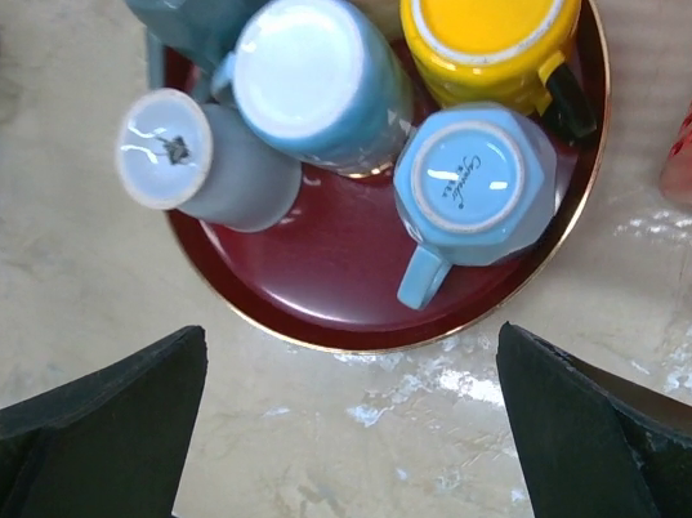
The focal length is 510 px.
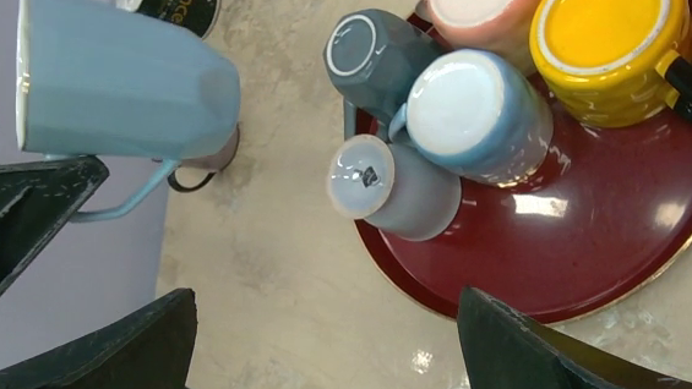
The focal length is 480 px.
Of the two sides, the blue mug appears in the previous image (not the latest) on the right.
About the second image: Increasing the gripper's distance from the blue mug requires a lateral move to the right.
